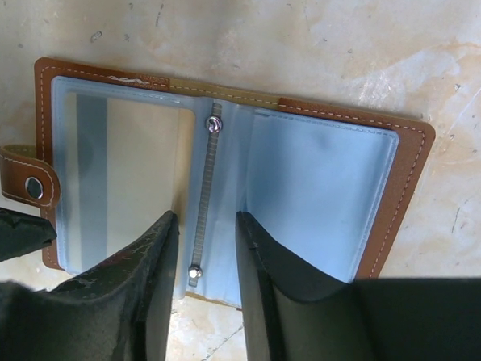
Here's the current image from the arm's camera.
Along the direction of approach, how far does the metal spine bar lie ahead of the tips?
1.1 cm
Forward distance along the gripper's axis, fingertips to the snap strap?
1.0 cm
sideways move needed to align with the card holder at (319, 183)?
4.6 cm right
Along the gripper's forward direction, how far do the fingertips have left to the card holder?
0.8 cm
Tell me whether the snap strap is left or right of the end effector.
left
